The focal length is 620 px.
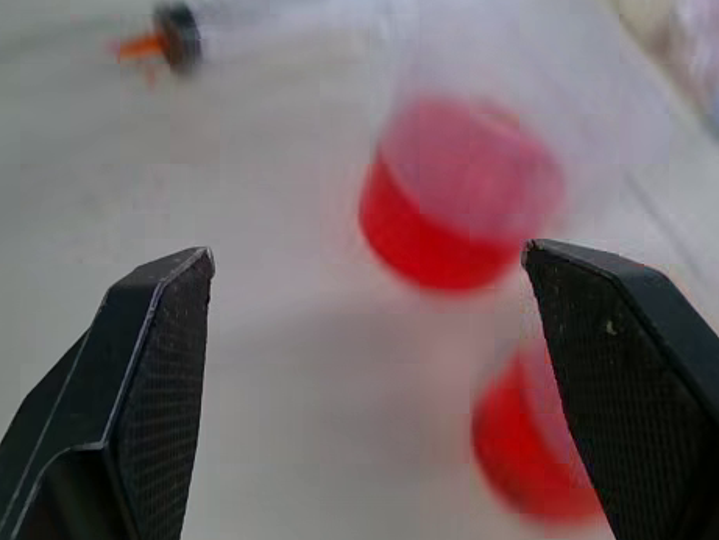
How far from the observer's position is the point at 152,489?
0.218 ft

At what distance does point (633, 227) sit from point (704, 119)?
12.8cm

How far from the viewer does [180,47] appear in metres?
0.300

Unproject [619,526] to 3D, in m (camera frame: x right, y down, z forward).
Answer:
(0.032, 0.031, 0.078)

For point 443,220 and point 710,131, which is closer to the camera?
point 443,220

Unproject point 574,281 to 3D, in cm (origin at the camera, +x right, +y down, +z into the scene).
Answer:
(3.0, 0.2, 8.8)

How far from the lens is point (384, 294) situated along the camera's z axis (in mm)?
273

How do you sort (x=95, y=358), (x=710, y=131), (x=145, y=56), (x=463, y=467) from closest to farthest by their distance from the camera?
(x=95, y=358) → (x=463, y=467) → (x=145, y=56) → (x=710, y=131)

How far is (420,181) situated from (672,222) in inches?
7.06

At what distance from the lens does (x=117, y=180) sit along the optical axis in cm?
27.3

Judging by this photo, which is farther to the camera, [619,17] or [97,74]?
[619,17]

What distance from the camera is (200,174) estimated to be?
0.285m

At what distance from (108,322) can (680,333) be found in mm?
64

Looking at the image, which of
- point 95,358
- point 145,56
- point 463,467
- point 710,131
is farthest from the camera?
point 710,131

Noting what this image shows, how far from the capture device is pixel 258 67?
1.068ft

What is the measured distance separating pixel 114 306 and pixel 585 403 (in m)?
0.062

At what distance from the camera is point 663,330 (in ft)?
0.231

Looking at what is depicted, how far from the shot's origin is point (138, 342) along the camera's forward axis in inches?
2.61

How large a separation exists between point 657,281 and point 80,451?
6.8 cm

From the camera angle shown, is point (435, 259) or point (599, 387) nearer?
point (599, 387)

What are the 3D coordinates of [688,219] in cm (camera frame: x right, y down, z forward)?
(18.2, -2.8, 35.1)

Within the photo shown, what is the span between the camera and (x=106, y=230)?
0.257 m
